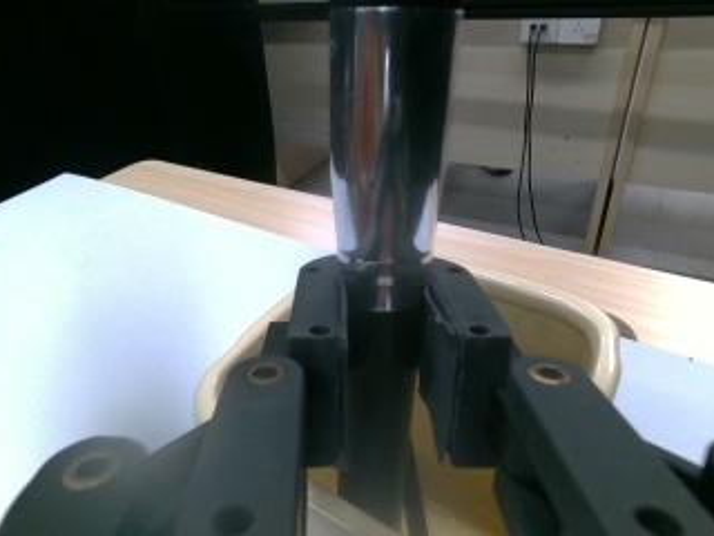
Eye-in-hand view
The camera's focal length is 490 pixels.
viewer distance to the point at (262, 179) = 1.430 m.
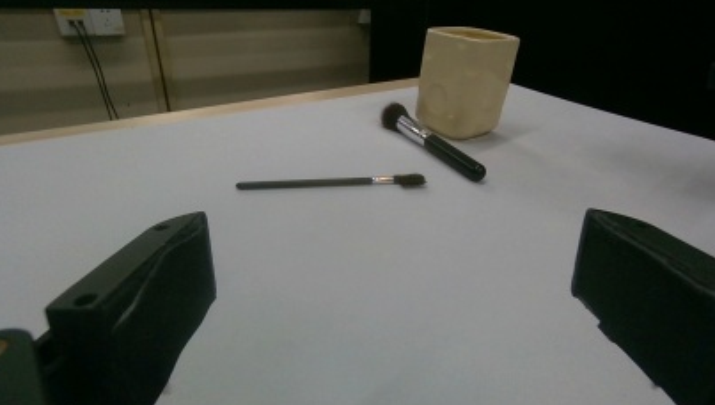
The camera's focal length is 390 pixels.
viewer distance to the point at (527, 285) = 0.245 m.
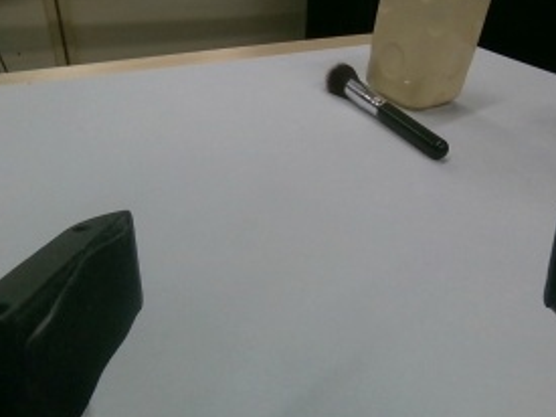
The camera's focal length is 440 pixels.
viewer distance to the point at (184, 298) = 0.213 m.
